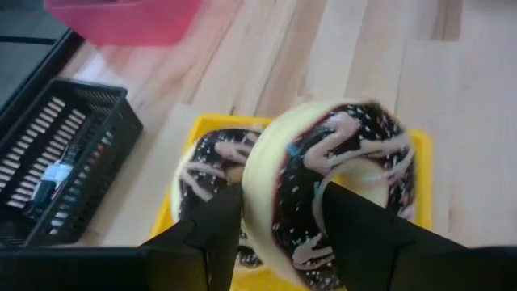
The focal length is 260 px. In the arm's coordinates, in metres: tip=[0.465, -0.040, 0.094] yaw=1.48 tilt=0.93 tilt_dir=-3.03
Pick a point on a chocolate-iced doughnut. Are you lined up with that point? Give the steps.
Chocolate-iced doughnut: pixel (296, 194)
Going straight down, the gripper lands at: (284, 193)
Offset right in the image ≈ 0.007 m
Offset up in the image ≈ -0.007 m
Image right, in the arm's axes = (cos(yaw), sin(yaw)) = (cos(1.48), sin(1.48)) = (0.091, 0.996)
Image up, in the arm's axes = (-sin(yaw), cos(yaw)) = (-0.996, 0.091)
Move = offset right · image right + offset up · image up = 0.007 · (0.091, 0.996) + (-0.007) · (-0.996, 0.091) = (0.008, 0.006) m
New position = tip + move = (0.465, -0.040) + (0.008, 0.006) = (0.473, -0.034) m
Distance to move = √(0.008² + 0.006²) = 0.010 m
Lined up (within 0.02 m)? 0.010 < 0.02, so yes
